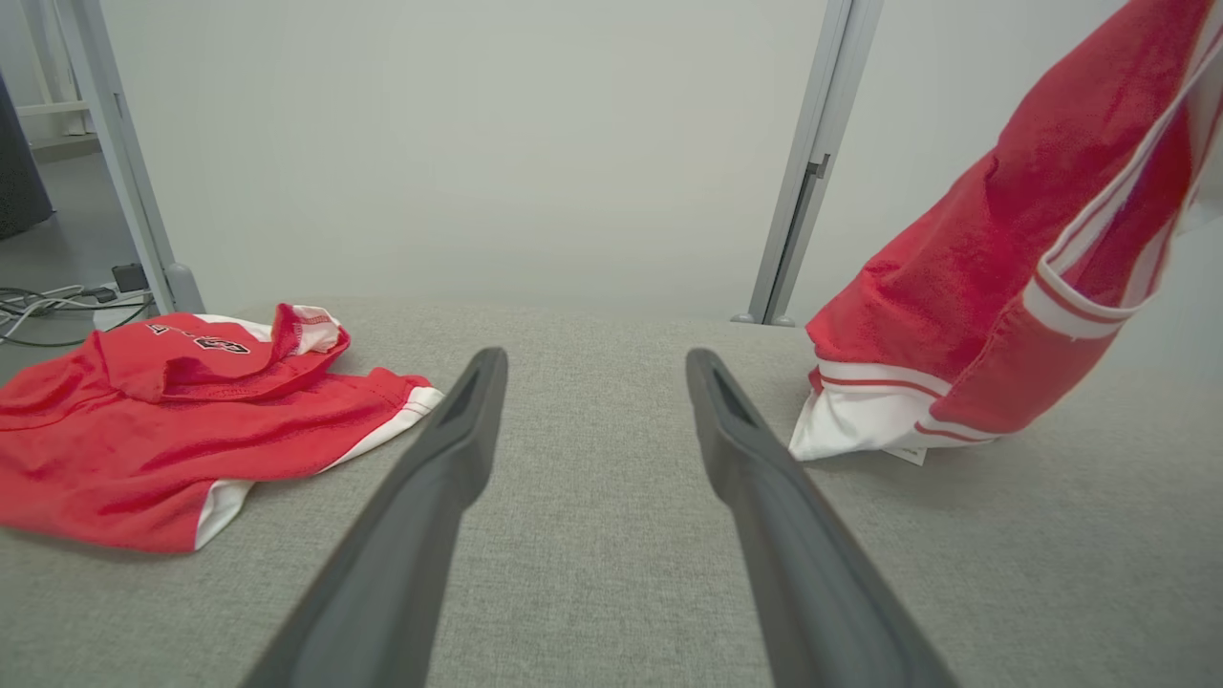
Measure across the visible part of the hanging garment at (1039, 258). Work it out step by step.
Actual size: about 10.0 cm
Edge pixels: (957, 180), (1118, 334)
Apparent size = sqrt((1118 - 957)^2 + (334 - 180)^2) = 223 px
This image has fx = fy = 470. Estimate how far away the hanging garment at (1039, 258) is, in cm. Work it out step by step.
Distance from the camera = focal length * actual size / apparent size = 470 * 10.0 / 223 = 21.1 cm
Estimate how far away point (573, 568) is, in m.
0.223
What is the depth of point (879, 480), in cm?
28.2
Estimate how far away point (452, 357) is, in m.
0.372
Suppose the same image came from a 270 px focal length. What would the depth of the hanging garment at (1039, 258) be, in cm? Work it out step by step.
Distance from the camera = focal length * actual size / apparent size = 270 * 10.0 / 223 = 12.1 cm
